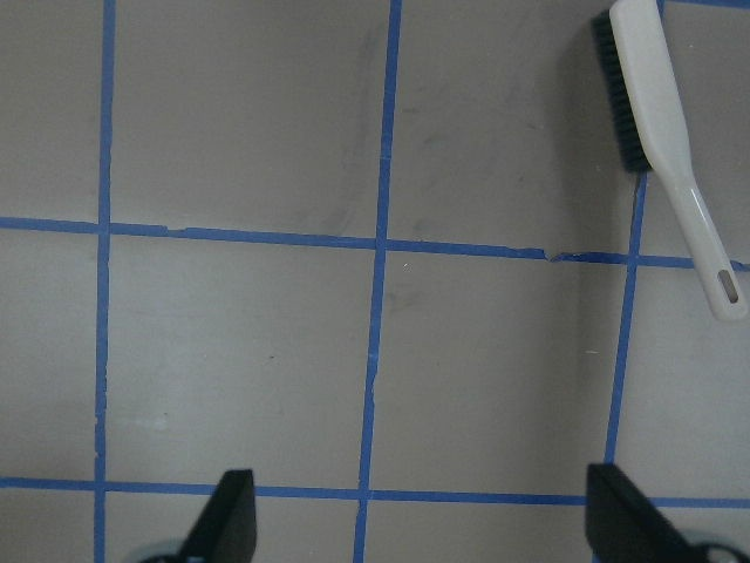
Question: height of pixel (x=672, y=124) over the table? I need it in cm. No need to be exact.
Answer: Its height is 5 cm.

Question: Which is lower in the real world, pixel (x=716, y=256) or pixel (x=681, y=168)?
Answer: Pixel (x=681, y=168) is lower.

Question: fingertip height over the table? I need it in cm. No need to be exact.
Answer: The tips are 34 cm up.

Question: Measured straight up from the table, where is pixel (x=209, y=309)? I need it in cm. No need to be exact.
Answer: Its height is 0 cm.

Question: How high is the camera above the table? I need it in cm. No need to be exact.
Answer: The camera is at 49 cm.

